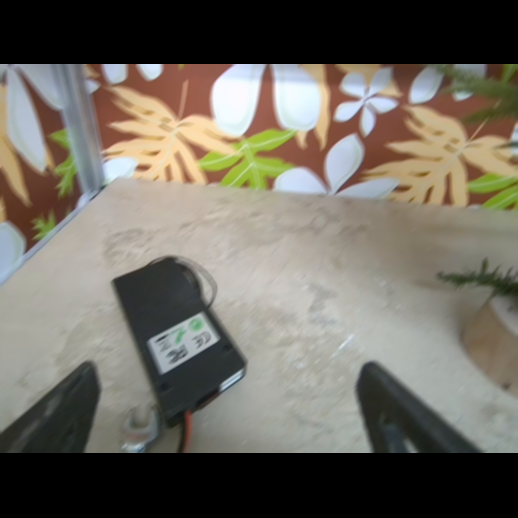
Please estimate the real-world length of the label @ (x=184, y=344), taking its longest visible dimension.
4.9cm.
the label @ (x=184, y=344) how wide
2.8cm.
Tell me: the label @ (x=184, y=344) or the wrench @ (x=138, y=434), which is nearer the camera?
The wrench.
